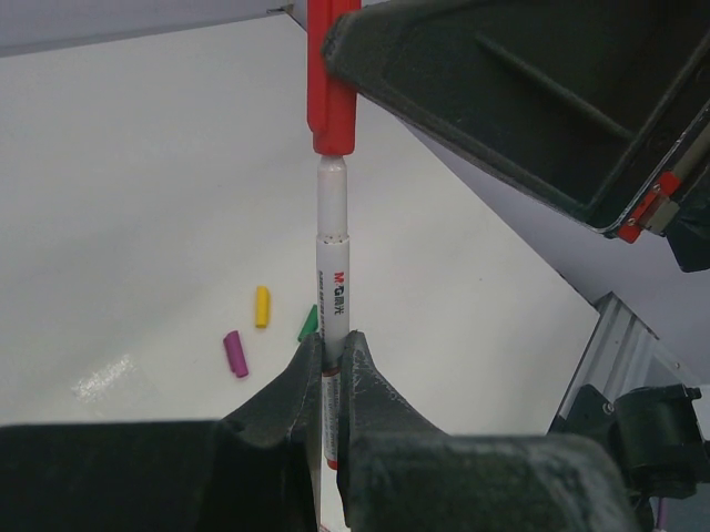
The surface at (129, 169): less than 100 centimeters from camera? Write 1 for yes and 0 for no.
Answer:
1
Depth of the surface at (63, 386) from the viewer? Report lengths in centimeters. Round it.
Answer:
32 centimeters
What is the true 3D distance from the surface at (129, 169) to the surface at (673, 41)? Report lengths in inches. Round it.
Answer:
18 inches
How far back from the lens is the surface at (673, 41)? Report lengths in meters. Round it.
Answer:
0.11 meters
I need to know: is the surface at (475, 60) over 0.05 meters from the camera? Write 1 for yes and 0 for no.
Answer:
1
